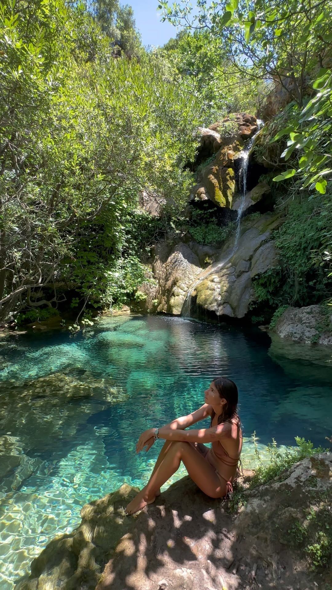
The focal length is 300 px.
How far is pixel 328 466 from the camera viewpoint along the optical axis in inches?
84.0

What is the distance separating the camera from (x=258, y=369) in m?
6.87

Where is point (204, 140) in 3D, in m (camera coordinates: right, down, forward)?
(2.20, -8.88, 17.06)

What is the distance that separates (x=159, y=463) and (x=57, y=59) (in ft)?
21.7

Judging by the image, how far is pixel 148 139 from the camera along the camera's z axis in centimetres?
749

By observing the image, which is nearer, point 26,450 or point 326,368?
point 26,450

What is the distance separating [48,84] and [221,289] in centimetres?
878

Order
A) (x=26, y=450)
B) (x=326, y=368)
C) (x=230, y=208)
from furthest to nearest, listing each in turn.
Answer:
(x=230, y=208), (x=326, y=368), (x=26, y=450)

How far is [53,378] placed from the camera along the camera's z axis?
21.8 feet

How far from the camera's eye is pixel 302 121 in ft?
5.00

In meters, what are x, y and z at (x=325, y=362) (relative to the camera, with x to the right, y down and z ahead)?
(3.66, 1.55, 6.82)

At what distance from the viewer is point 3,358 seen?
313 inches

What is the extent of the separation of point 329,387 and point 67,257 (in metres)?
9.37

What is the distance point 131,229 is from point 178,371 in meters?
10.2

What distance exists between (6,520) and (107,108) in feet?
25.7

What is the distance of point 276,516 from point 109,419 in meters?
3.43

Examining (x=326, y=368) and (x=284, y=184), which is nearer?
(x=326, y=368)

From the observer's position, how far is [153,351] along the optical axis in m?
8.41

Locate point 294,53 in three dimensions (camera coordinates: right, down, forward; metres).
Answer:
(2.53, -4.78, 5.87)

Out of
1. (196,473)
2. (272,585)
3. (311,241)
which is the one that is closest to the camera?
(272,585)

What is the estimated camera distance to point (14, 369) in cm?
719

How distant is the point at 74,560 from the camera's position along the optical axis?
2.24 meters

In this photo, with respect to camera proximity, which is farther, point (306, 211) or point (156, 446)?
point (306, 211)
